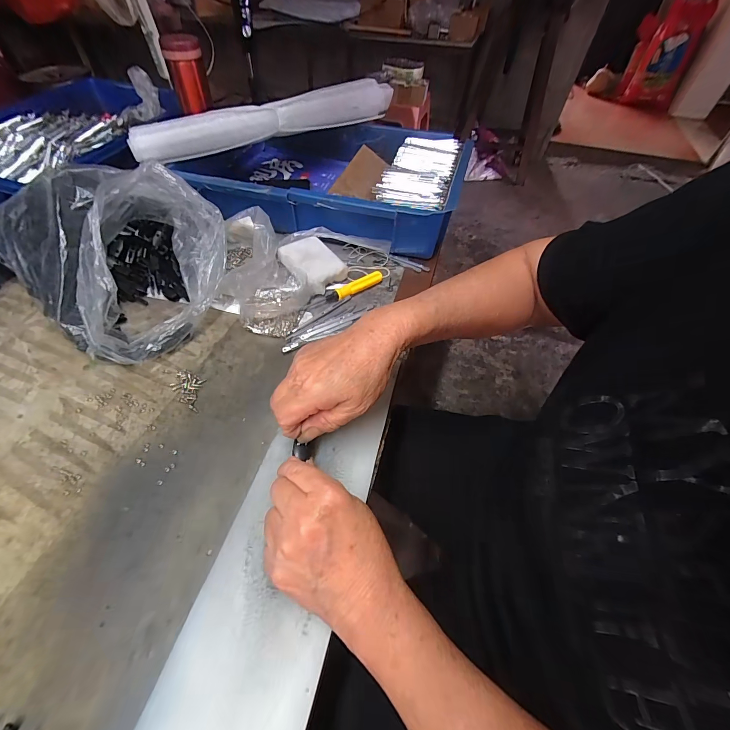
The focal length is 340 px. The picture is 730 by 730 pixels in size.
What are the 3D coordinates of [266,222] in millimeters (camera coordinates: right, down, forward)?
(-131, -188, 435)

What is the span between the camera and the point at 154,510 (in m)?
0.275

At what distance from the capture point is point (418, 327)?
273 millimetres

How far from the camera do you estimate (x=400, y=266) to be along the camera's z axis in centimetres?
47.1

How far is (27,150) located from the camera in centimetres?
45.5

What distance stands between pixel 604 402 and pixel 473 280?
141mm

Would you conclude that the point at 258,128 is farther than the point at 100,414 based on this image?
Yes

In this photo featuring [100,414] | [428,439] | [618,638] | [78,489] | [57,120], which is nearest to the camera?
[618,638]

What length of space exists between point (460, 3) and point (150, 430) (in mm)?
1764

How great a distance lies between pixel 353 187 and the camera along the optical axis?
0.525m

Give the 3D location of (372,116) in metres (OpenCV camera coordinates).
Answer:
(0.011, -0.428, 0.570)

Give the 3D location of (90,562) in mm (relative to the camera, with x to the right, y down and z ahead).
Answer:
(-204, 145, 251)

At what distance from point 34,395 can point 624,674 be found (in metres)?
0.492

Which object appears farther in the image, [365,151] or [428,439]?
[365,151]

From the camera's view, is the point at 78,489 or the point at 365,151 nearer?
the point at 78,489

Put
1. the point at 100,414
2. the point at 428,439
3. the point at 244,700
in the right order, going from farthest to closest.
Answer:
the point at 428,439, the point at 100,414, the point at 244,700

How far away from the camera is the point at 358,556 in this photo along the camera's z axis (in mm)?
218

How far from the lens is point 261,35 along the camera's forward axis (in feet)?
4.593

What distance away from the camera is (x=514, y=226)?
1588 millimetres

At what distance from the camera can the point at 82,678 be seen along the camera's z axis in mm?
214

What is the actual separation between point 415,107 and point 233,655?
5.512ft

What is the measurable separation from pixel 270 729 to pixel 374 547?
0.366 ft

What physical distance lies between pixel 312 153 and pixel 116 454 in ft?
1.952
